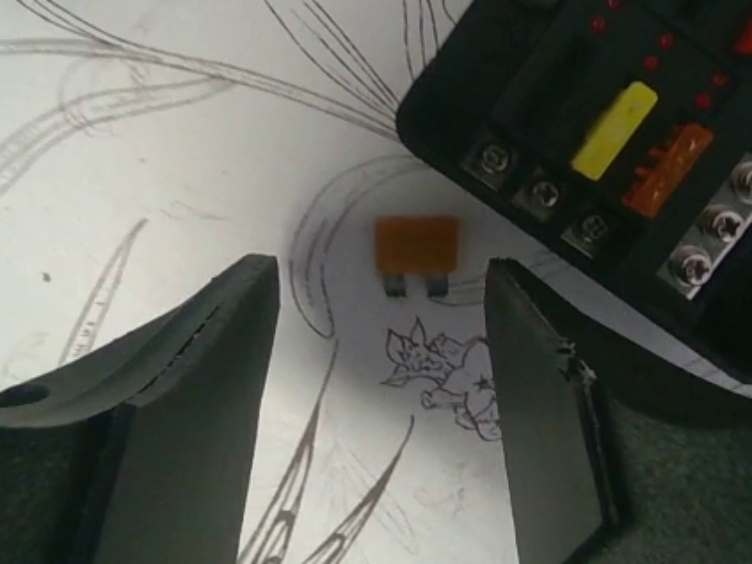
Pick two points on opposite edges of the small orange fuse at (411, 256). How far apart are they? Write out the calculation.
Real span ≈ 1.9 cm
Edge pixels: (376, 256), (457, 256)
Span in the image = 457 − 376 = 81 px
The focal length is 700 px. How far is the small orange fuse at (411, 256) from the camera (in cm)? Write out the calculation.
Distance = focal length × real span ÷ span in the image = 700 × 1.9 ÷ 81 = 16.4 cm
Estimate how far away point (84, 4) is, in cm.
15.7
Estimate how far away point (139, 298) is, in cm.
16.4
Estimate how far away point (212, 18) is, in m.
0.157
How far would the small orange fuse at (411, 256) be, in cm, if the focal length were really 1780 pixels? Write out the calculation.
Distance = focal length × real span ÷ span in the image = 1780 × 1.9 ÷ 81 = 41.8 cm
